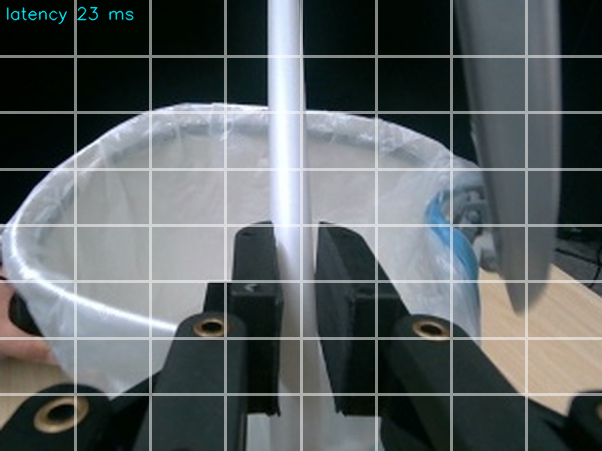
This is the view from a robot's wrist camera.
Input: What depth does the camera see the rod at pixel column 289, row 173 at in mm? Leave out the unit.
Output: 116
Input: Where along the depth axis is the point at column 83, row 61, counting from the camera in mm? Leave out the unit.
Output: 796
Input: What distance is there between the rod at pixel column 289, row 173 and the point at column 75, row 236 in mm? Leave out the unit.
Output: 158
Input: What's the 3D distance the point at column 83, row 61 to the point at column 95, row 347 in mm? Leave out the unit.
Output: 815
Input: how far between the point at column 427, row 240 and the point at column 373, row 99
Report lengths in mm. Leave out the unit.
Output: 1007
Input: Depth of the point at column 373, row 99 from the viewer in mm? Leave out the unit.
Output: 1123
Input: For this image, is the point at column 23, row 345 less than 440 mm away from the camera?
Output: yes
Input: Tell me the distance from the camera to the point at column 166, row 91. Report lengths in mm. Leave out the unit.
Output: 887
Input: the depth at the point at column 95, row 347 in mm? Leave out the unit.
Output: 152
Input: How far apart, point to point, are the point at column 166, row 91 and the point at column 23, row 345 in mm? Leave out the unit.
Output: 686
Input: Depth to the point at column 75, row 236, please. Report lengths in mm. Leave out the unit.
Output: 221
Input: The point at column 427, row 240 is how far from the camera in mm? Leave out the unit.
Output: 177
